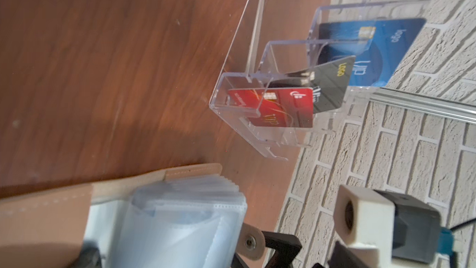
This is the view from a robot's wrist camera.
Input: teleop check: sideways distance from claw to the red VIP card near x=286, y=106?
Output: 1.9in right
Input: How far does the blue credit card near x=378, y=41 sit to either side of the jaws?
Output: 3.9in right
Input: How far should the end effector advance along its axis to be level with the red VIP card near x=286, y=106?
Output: 3.4in
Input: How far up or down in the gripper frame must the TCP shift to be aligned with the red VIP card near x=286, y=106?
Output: 0.9in up
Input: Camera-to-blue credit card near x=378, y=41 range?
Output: 5.6in
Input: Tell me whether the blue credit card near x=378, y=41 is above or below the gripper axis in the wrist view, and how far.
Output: 2.5in up
